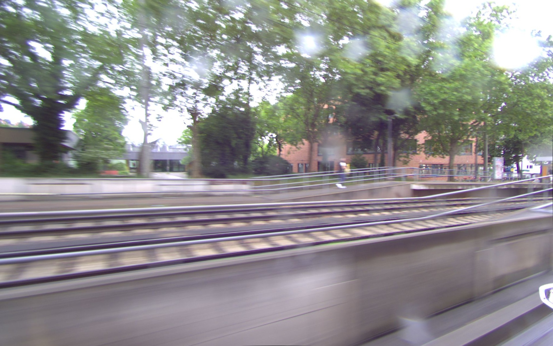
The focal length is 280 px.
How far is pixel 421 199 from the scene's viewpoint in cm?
1591

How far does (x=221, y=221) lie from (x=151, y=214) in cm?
229

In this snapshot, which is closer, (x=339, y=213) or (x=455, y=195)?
(x=339, y=213)

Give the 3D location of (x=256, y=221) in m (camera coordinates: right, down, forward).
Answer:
(-0.66, 1.34, 8.49)

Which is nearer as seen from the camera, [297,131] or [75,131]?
[297,131]

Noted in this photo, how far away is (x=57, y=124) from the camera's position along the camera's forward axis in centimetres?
2367

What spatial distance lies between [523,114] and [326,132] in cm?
1801

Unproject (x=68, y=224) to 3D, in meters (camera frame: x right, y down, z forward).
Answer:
(-4.81, 1.09, 6.49)

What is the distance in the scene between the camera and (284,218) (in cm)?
912

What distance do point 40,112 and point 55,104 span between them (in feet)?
4.01

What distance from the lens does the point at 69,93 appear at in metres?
24.4

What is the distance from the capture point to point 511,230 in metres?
3.52

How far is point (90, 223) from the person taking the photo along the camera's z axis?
6732mm

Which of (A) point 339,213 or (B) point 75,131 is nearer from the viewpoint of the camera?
(A) point 339,213

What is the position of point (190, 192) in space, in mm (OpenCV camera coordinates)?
(-3873, 713, 12431)

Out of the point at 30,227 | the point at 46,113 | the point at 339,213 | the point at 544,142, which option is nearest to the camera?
the point at 30,227

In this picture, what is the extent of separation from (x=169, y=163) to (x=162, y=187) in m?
51.4

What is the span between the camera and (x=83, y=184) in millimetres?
10466

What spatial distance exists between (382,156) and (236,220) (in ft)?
104

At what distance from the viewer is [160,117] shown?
78.4 feet

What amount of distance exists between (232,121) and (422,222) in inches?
758

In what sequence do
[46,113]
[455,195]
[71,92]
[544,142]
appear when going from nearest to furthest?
[455,195], [71,92], [46,113], [544,142]

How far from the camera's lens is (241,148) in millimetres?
25161
